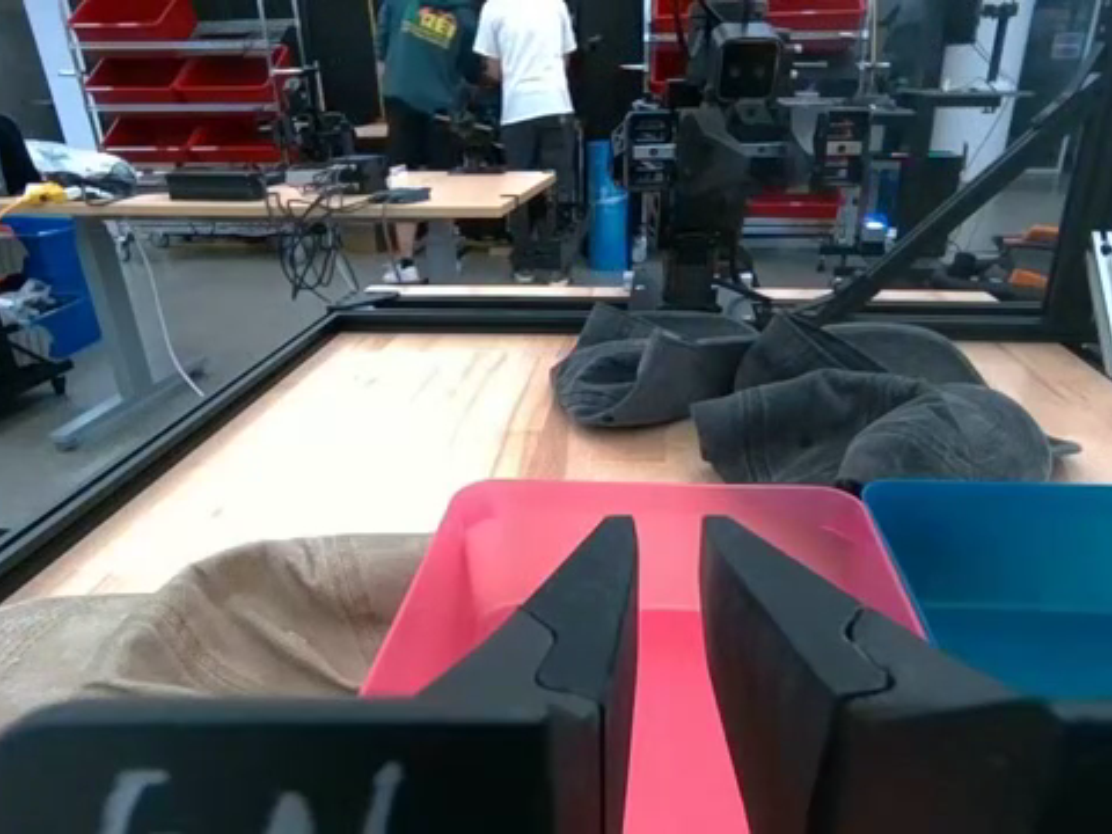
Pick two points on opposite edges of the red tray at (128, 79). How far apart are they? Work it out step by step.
Actual span ≈ 54.9 cm
Edge pixels: (86, 81), (172, 81)
Apparent span = 172 - 86 = 86 px
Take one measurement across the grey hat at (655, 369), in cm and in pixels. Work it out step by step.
Actual span ≈ 14.0 cm
Edge pixels: (560, 363), (733, 375)
Apparent span = √((733 - 560)² + (375 - 363)²) = 173 px
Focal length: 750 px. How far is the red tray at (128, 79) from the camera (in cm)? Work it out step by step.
Depth = focal length · actual span / apparent span = 750 · 54.9 / 86 = 478.8 cm
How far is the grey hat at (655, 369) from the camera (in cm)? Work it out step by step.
Depth = focal length · actual span / apparent span = 750 · 14.0 / 173 = 60.7 cm
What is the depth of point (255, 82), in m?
4.917
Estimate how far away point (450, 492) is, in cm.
49.6
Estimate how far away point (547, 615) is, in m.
0.074
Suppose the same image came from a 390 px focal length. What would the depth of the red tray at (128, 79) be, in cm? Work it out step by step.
Depth = focal length · actual span / apparent span = 390 · 54.9 / 86 = 249.0 cm
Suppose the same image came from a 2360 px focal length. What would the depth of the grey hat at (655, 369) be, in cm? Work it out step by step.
Depth = focal length · actual span / apparent span = 2360 · 14.0 / 173 = 191.0 cm
